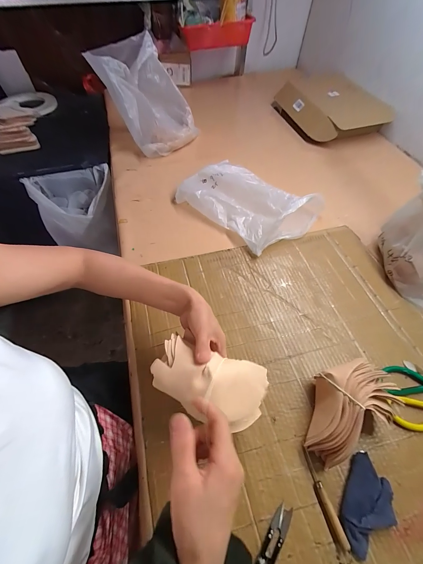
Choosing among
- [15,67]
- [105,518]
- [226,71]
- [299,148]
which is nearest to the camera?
[105,518]

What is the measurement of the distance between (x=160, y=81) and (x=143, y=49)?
85mm

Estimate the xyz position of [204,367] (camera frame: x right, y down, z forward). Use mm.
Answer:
(-9, 110, 314)

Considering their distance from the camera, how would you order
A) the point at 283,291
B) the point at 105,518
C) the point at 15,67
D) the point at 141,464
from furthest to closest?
the point at 15,67 → the point at 283,291 → the point at 141,464 → the point at 105,518

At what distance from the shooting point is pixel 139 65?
75.2 cm

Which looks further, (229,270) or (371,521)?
(229,270)

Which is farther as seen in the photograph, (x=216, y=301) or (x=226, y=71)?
(x=226, y=71)

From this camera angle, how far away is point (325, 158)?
35.62 inches

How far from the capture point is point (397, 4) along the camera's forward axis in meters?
0.909

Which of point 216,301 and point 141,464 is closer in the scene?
point 141,464

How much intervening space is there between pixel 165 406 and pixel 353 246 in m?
0.588

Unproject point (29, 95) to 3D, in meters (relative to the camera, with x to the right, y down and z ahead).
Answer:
(-0.811, -0.830, 1.087)

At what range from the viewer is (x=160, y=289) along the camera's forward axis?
405 mm

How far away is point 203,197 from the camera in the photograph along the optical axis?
665 millimetres

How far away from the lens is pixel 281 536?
33.3 cm

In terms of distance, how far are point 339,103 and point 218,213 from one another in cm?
92.9

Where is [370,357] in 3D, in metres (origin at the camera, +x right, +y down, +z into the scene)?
(0.309, 0.148, 0.474)

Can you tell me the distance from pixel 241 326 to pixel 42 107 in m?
1.321

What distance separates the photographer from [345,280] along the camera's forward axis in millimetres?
574

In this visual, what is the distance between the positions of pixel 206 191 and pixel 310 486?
0.671m

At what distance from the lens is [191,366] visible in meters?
0.321

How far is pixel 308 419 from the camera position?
412mm

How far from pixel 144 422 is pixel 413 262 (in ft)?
2.028
